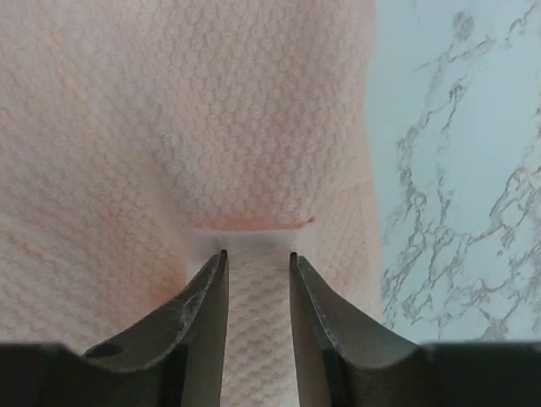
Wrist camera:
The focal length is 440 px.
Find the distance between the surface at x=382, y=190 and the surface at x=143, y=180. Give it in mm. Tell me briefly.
~114 mm
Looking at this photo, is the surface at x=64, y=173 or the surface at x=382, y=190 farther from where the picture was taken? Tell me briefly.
The surface at x=382, y=190.
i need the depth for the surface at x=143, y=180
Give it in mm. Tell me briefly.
The depth is 152 mm.
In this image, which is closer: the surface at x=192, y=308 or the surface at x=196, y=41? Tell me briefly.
The nearer one is the surface at x=192, y=308.
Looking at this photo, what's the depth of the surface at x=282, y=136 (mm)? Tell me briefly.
Somewhere near 157 mm.
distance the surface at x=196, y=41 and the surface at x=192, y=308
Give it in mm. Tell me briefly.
Just about 97 mm.
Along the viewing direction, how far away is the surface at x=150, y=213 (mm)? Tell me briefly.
Its depth is about 154 mm.
